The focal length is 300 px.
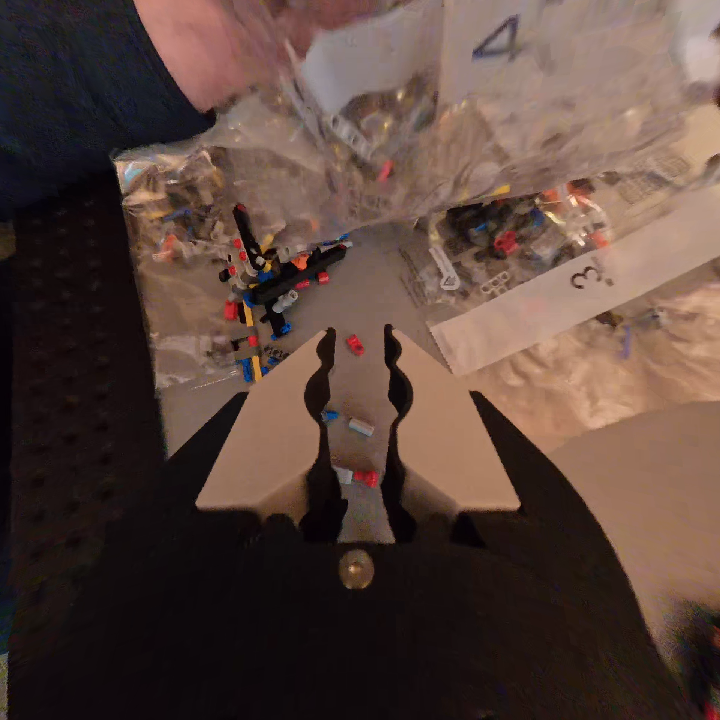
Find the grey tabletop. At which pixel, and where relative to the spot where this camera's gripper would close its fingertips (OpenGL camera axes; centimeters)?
(362, 296), offset (0.1, 3.4, -8.1)

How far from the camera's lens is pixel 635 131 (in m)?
0.129

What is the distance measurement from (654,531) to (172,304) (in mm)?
356

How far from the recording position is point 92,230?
251 millimetres

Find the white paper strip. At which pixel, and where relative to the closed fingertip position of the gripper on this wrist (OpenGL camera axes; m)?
[565,300], offset (0.138, 0.026, -0.052)

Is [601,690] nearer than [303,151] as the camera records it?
Yes

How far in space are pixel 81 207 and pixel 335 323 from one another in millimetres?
245

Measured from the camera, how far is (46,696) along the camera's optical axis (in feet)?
0.132

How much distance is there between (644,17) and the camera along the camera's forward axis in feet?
0.267

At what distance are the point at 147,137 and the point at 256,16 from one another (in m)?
0.125

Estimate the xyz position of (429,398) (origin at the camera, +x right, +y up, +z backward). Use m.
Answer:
(0.021, -0.012, -0.092)

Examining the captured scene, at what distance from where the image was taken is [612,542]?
0.173 metres

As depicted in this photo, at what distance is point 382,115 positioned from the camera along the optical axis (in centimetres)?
15.8

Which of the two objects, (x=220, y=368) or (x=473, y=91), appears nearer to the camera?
(x=473, y=91)

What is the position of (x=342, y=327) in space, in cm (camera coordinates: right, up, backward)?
(-1.3, 2.5, -22.8)

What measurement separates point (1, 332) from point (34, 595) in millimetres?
226

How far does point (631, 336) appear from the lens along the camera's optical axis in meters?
0.201

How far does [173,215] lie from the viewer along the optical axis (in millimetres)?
256

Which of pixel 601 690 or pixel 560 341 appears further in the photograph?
pixel 560 341
